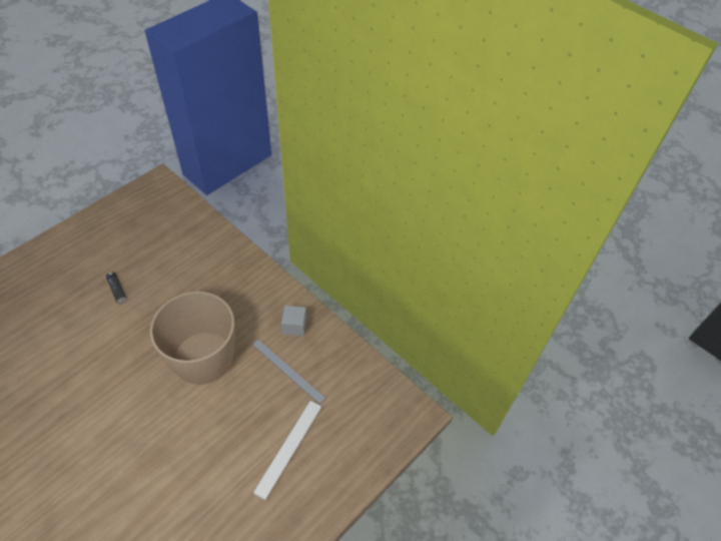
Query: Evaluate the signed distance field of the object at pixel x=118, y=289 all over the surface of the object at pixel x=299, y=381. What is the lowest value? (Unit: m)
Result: 0.272
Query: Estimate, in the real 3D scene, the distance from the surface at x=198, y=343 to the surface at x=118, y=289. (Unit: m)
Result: 0.202
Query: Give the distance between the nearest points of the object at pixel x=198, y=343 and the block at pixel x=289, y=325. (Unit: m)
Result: 0.090
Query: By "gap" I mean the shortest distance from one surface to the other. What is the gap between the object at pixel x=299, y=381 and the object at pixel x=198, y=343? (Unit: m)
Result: 0.037
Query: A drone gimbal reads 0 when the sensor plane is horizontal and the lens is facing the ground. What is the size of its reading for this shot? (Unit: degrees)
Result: 36
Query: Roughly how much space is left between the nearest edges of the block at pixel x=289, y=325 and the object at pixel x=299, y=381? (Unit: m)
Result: 0.041
